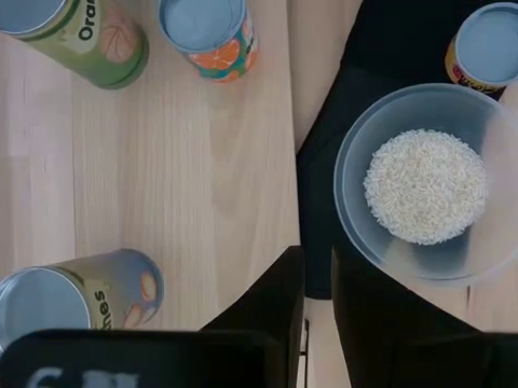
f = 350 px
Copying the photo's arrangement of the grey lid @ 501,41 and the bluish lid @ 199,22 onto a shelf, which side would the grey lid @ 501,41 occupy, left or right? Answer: right
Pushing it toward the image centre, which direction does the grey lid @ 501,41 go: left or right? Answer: left
